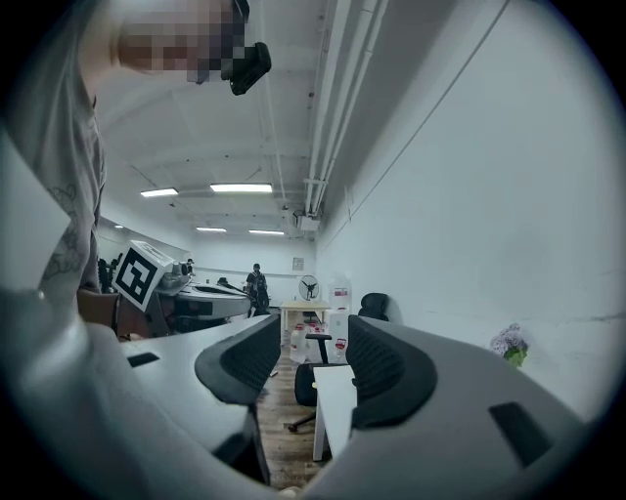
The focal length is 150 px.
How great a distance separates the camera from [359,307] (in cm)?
154.5

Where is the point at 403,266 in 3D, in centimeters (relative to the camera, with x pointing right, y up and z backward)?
(58.9, -12.2, -90.1)

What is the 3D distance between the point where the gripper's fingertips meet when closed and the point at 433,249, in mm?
831

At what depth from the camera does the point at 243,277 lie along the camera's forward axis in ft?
17.290

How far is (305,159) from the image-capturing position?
272.9 cm

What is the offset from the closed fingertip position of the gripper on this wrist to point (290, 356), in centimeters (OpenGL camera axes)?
(-36.0, -162.4, -185.8)

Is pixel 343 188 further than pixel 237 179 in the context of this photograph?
No

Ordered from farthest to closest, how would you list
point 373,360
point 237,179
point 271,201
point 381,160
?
point 271,201 > point 237,179 > point 381,160 > point 373,360

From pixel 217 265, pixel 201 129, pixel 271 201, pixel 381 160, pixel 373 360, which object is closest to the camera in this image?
pixel 373 360

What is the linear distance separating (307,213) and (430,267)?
3130mm

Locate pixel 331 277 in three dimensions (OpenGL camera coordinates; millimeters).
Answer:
(217, -403, -1958)

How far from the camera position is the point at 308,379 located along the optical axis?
3.063ft

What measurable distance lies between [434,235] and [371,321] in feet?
2.709

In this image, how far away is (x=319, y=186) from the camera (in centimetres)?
224.5

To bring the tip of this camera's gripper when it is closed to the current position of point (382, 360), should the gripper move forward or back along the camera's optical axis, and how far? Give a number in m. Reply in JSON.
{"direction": "back", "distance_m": 0.049}

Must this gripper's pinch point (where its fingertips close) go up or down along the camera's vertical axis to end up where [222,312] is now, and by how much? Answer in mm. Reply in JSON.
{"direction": "down", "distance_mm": 31}

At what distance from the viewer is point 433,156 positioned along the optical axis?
0.600 metres

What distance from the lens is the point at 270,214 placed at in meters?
4.699

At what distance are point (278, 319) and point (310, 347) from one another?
2369 mm

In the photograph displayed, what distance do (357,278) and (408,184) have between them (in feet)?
3.795

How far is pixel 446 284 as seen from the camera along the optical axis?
554 mm

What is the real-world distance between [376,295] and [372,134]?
159.1 cm

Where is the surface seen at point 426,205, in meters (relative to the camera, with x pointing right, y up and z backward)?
(0.623, 0.236, -0.696)

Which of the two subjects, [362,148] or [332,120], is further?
[362,148]

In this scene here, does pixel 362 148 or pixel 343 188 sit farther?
pixel 343 188

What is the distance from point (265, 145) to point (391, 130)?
2.331 metres

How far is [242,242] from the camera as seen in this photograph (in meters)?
5.530
